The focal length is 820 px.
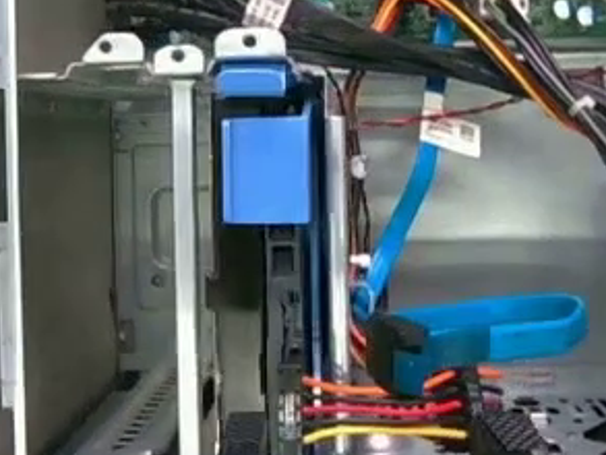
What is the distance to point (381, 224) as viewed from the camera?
359 mm

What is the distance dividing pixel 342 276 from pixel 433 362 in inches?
2.14

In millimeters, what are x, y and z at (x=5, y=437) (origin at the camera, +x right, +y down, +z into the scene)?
(-72, 50, 205)

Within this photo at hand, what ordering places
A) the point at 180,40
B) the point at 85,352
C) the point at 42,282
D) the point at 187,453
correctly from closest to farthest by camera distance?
the point at 187,453
the point at 42,282
the point at 85,352
the point at 180,40

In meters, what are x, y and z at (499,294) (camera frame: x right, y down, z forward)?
(0.086, 0.029, 0.362)

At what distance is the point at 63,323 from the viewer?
0.285m

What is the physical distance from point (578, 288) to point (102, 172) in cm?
20.9

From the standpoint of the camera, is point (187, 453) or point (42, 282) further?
point (42, 282)

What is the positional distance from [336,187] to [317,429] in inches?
2.36

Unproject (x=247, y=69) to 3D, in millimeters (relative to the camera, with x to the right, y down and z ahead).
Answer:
(-13, -38, 195)

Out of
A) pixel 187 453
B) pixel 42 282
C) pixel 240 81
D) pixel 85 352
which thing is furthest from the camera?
pixel 85 352

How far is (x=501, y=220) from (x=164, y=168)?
14.8 centimetres

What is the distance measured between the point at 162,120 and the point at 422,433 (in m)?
0.196

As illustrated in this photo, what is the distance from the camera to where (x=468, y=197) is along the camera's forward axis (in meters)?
0.357

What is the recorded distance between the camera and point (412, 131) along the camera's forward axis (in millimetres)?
354

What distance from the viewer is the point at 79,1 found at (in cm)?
29.1

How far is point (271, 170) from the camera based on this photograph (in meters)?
0.202

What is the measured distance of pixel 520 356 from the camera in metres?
0.183

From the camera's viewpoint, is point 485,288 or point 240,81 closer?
point 240,81

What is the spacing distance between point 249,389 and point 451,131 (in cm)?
12.8

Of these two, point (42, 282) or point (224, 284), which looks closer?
point (224, 284)

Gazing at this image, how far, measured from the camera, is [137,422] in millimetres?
282

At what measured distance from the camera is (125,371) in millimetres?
365
